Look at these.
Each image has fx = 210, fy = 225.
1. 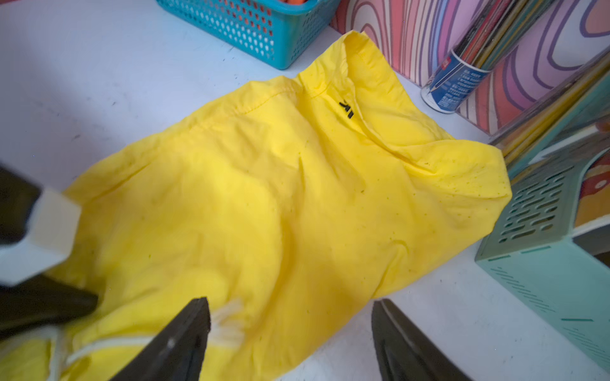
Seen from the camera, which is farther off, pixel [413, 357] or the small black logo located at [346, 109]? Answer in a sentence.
It would be the small black logo located at [346, 109].

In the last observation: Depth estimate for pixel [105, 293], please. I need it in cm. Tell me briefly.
18.8 centimetres, roughly.

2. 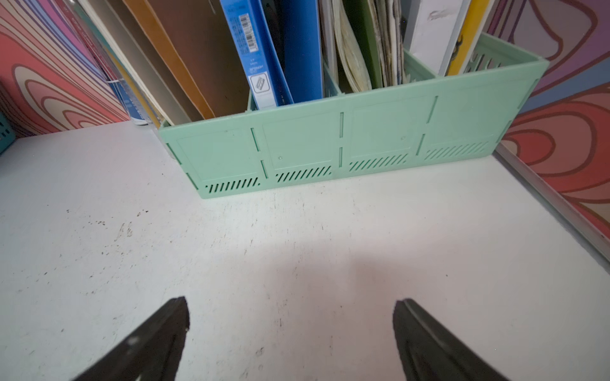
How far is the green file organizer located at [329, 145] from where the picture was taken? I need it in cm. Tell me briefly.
20.9 centimetres.

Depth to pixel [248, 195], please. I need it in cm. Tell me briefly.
Around 24.7 centimetres.

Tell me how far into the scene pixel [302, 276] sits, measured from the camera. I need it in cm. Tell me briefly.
Maybe 18.1 centimetres.

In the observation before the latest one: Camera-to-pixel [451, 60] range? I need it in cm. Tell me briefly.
Looks like 32.3 centimetres.

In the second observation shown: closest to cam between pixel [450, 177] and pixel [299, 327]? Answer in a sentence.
The closer one is pixel [299, 327].

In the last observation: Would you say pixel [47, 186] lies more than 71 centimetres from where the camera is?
No.

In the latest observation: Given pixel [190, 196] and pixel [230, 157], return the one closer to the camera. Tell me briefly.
Pixel [230, 157], it seems.

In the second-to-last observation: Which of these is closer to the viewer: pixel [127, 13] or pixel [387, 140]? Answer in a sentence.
The nearer one is pixel [387, 140].

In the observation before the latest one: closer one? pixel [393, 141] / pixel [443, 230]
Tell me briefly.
Going with pixel [443, 230].

